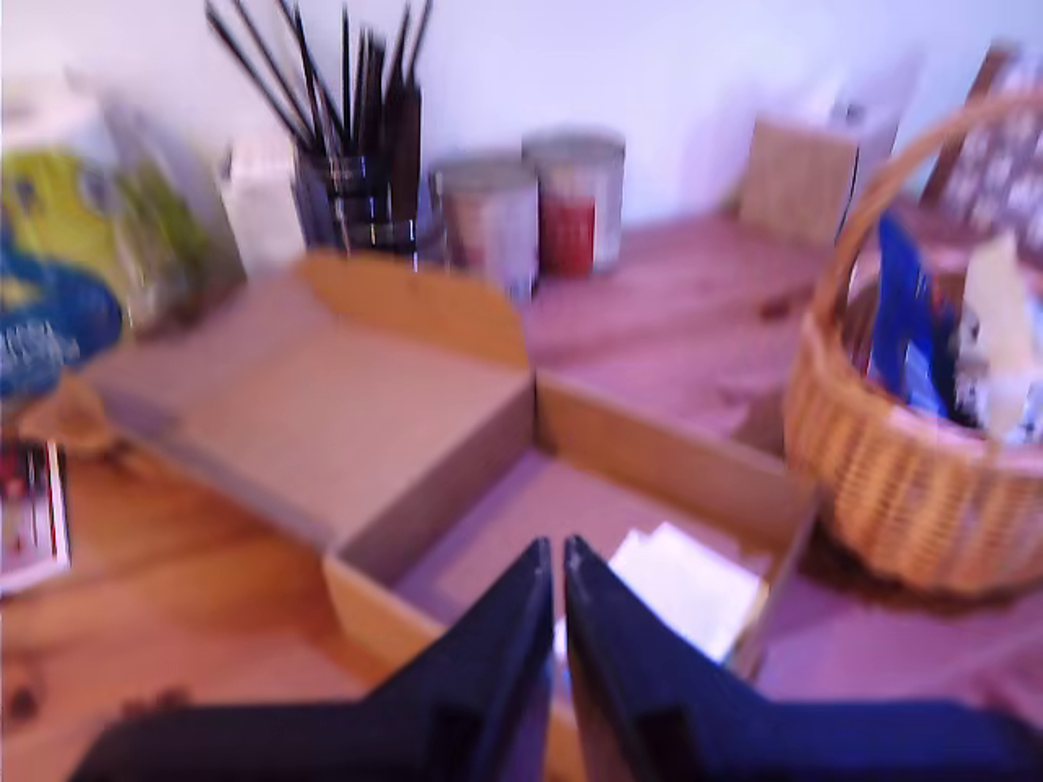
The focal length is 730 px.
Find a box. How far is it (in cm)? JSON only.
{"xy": [364, 399], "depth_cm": 49.5}
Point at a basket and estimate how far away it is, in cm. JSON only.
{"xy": [936, 504], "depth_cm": 38.3}
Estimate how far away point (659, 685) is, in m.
0.08
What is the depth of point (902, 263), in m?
0.39
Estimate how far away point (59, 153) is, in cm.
50.3
